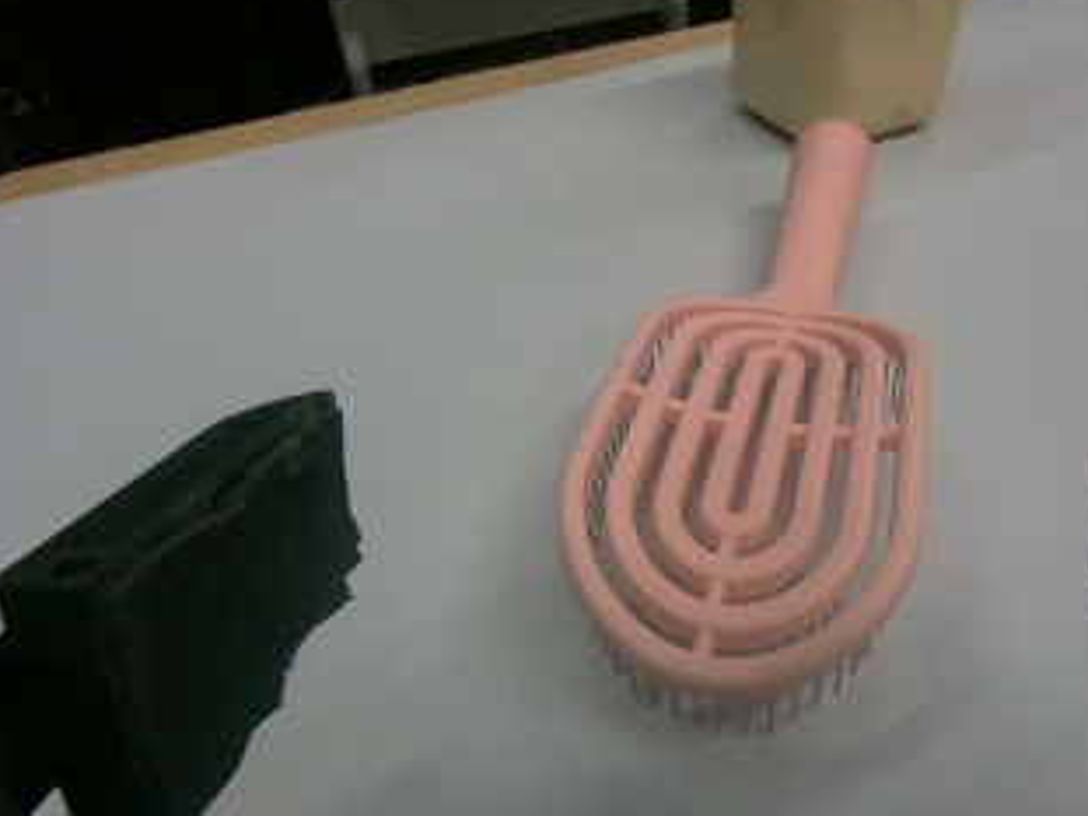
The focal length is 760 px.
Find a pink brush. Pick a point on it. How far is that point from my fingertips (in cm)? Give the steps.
Where the fingertips would meet: at (715, 447), depth ≈ 11.4 cm
Pink brush: at (739, 506), depth ≈ 16.5 cm
Ahead = object depth - fingertip depth = 16.5 - 11.4 = 5.1 cm
Right of the fingertips ≈ 1.0 cm
Down from the fingertips ≈ 1.6 cm
Distance = sqrt(ahead^2 + right^2 + down^2) = sqrt(5.1^2 + 1.0^2 + 1.6^2) = 5.4 cm
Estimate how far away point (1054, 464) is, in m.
0.205
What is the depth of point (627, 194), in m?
0.325
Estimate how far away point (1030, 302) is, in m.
0.260
